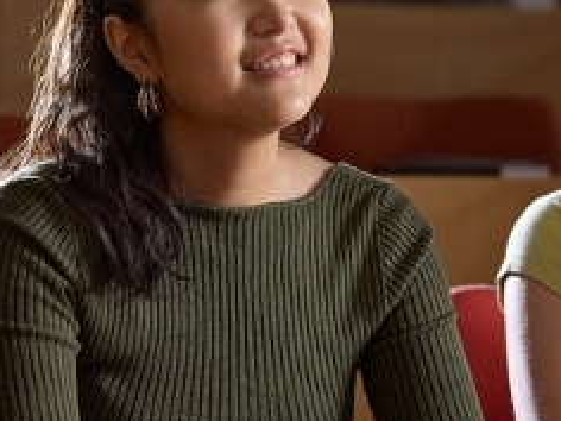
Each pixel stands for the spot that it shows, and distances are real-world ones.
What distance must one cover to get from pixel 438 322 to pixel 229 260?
0.60ft

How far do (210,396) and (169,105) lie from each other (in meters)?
0.24

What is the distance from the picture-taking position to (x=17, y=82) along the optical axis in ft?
13.3

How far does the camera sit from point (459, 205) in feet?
8.40

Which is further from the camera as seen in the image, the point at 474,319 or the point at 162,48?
the point at 474,319

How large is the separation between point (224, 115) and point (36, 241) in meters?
0.17

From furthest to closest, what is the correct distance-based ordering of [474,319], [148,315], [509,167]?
[509,167] > [474,319] > [148,315]

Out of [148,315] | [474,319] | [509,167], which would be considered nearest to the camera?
[148,315]

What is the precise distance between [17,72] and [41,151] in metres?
2.33

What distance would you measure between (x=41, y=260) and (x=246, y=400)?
195 millimetres

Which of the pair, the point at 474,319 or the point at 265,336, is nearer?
the point at 265,336

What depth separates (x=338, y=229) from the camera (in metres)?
1.72

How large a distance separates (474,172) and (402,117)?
19.5 inches

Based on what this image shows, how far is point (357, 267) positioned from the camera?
1705mm

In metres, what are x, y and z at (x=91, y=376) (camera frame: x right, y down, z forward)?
(-0.14, 0.13, 1.63)

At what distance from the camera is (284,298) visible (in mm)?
1676

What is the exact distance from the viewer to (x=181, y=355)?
1.64m

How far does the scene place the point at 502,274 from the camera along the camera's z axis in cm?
189

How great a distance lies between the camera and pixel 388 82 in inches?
163

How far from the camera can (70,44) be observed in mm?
1784

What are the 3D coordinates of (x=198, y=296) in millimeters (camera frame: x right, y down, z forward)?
(-64, 66, 1653)

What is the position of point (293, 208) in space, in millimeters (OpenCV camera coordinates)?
(10, -2, 1704)

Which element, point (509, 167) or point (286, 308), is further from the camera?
point (509, 167)
